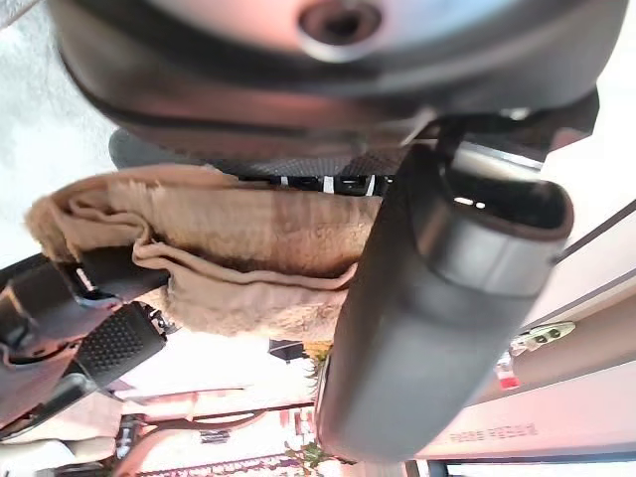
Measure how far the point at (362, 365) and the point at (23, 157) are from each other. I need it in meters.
It's about 0.97 m.
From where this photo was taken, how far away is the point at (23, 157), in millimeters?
678 mm, roughly.
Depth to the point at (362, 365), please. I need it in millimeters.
It's about 76 mm away.
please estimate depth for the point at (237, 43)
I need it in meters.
0.04 m, roughly.
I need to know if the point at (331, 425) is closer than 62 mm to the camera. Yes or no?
no
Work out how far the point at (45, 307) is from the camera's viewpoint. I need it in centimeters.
Roughly 11 cm.
